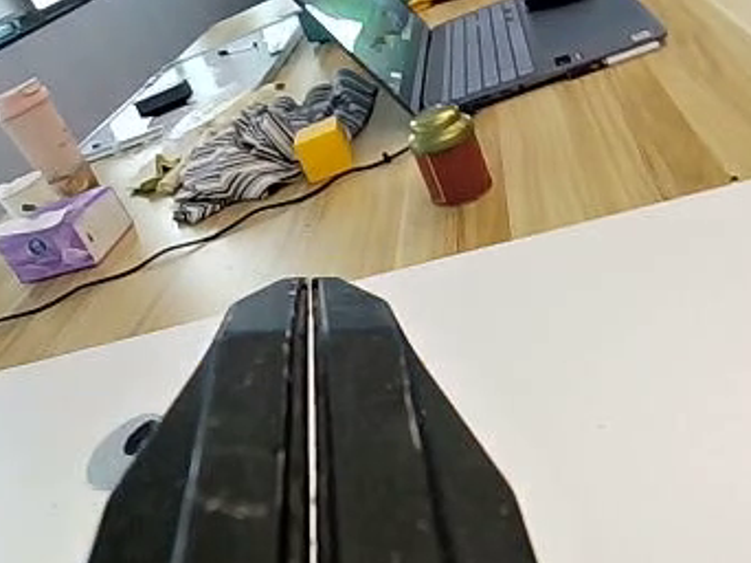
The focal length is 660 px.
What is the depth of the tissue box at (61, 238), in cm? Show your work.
Physical size ≈ 15.4 cm
Edges: (6, 261), (126, 213)
Size in pixels = √((126 − 6)² + (261 − 213)²) = 129 px
Depth = focal length × physical size ÷ size in pixels = 660 × 15.4 ÷ 129 = 78.8 cm
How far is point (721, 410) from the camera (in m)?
0.279
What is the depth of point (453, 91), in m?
0.723
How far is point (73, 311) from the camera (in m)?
0.705
